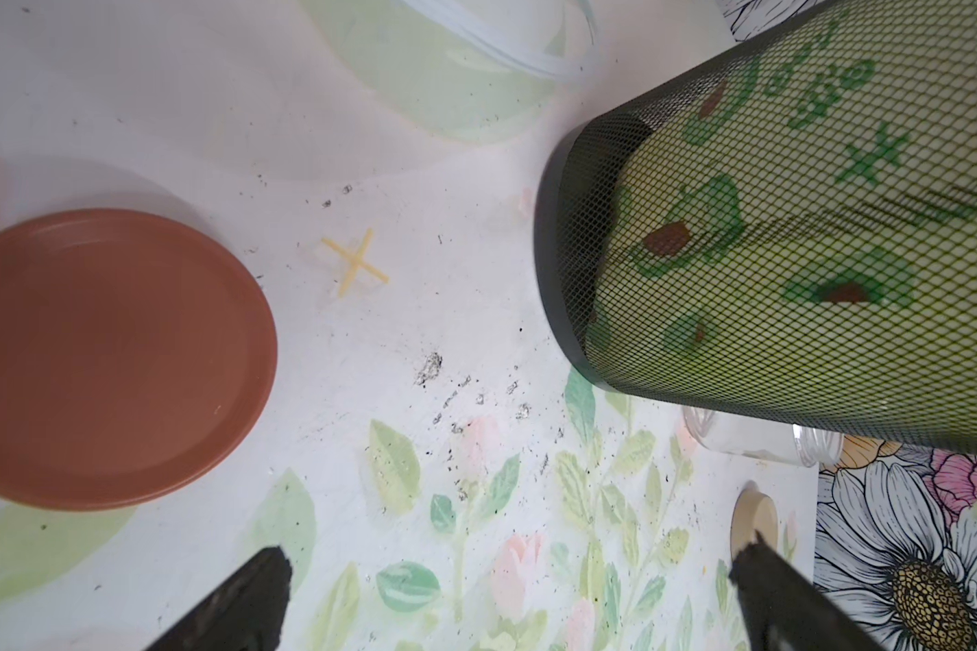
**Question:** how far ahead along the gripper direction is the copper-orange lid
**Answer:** It's 4.7 cm.

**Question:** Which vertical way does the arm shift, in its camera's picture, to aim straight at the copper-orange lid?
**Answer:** Up, in its own frame.

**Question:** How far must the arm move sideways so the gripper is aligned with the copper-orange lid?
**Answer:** Around 11.7 cm to the left.

